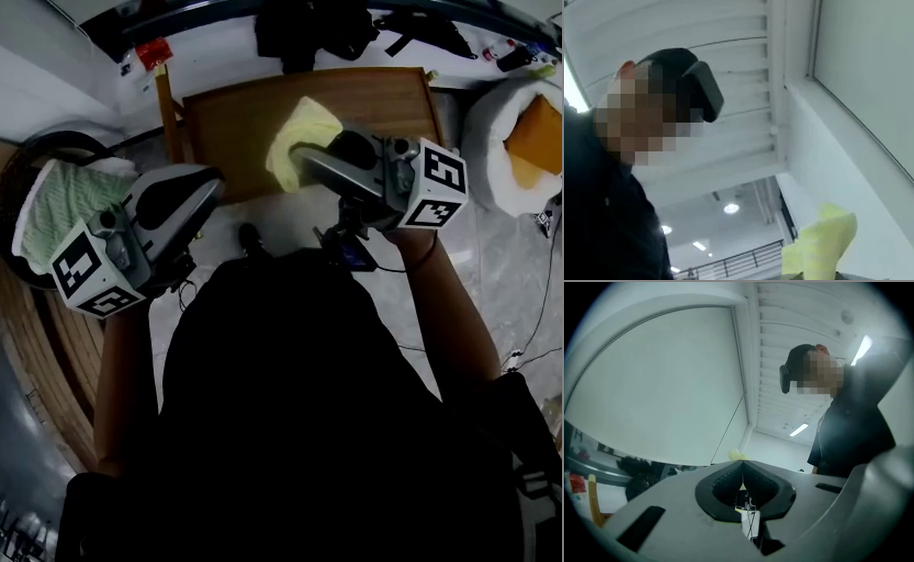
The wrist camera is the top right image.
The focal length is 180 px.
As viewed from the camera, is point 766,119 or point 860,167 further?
point 766,119

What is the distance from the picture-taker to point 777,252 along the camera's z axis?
6.07m

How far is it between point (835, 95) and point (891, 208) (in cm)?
92.9

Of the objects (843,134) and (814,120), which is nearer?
(843,134)

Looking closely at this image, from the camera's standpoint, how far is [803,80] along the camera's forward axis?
4.929 feet

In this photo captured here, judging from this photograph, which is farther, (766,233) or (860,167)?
(766,233)

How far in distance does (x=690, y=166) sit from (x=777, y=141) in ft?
3.82

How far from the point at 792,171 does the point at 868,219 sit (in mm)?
1548

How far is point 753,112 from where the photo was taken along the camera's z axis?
2.15m

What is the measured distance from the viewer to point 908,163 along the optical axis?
567mm

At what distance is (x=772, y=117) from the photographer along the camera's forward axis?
2.08 metres

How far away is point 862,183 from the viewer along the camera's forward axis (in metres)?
0.66

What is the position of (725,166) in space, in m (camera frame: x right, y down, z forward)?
(-0.179, 0.339, 2.494)

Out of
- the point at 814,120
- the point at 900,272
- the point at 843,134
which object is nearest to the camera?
the point at 900,272

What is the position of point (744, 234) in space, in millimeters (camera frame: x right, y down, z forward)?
(-13, 3700, 6815)

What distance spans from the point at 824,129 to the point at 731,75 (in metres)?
1.17

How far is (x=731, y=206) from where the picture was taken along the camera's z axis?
6.29 m

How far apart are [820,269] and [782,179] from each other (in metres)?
3.07

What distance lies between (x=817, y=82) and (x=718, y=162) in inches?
63.76

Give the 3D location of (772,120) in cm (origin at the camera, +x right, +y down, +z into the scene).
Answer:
(37.1, -22.5, 212.4)

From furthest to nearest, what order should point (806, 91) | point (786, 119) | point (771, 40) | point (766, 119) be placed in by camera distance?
point (766, 119), point (786, 119), point (771, 40), point (806, 91)

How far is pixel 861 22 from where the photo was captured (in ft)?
2.57

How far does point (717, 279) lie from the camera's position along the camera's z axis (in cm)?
599.2
